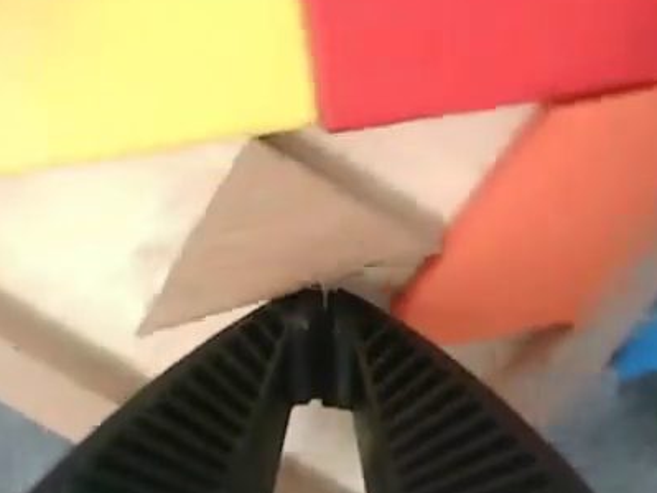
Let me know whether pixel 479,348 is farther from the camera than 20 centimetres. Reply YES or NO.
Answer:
NO.
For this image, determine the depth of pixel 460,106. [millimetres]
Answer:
105 millimetres.
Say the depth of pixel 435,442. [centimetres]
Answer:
9.0 centimetres.
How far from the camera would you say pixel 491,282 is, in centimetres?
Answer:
11.5 centimetres.
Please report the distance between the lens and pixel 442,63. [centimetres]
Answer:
10.3 centimetres.
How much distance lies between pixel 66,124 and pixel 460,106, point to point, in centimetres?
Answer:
5.5 centimetres.
